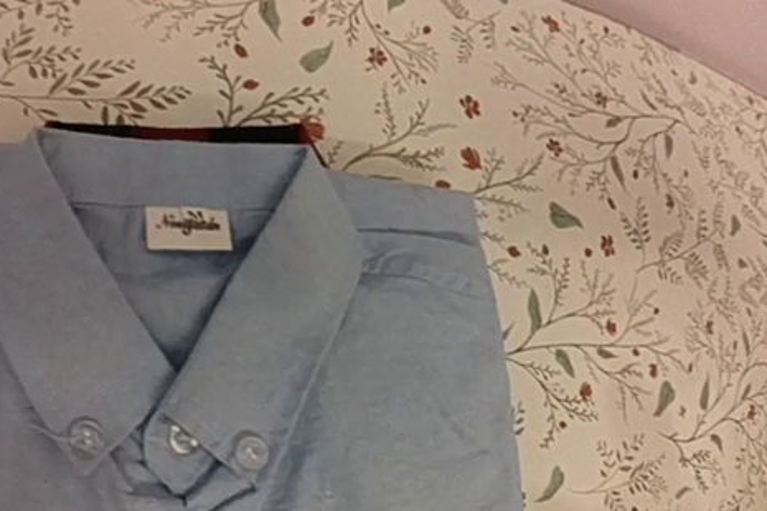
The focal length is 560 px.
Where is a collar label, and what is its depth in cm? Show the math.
Pixel: (188, 228)
Endpoints: (145, 229), (230, 229)
Size in pixels = 230 - 145 = 85 px
Physical size ~ 3.3 cm
Distance from the camera = focal length * physical size / size in pixels = 560 * 3.3 / 85 = 21.7 cm
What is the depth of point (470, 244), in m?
0.27
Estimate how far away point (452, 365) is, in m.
0.24
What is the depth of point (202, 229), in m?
0.21
